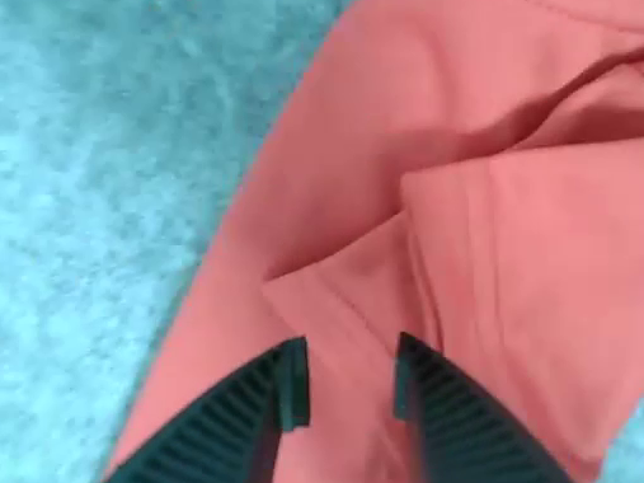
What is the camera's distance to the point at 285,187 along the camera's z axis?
15.7 centimetres

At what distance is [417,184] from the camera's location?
0.465 feet

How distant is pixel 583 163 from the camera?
139mm

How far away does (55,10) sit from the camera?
0.496 feet

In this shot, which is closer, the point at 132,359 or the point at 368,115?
the point at 368,115

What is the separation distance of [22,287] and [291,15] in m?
0.112

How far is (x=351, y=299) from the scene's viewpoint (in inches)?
6.13

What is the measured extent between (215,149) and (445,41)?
0.066 m

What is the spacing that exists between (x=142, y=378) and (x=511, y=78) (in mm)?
138

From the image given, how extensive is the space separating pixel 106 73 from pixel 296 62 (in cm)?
5.0

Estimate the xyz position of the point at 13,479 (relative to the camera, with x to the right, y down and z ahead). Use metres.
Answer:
(-0.104, 0.081, 0.196)

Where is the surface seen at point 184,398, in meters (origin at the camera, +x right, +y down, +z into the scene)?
(-0.043, 0.049, 0.180)

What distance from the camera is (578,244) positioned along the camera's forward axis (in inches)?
5.47

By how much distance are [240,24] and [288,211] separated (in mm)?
49

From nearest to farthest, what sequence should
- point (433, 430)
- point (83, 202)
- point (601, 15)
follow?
point (433, 430) < point (601, 15) < point (83, 202)

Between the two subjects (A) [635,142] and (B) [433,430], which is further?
(A) [635,142]

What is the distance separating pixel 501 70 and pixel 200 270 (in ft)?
0.321

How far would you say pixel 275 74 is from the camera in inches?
5.93

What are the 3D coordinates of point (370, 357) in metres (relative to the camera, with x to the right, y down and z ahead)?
(0.014, 0.034, 0.167)

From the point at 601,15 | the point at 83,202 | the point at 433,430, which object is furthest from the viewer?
the point at 83,202

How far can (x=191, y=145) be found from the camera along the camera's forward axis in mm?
158

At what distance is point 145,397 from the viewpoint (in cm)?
18.1
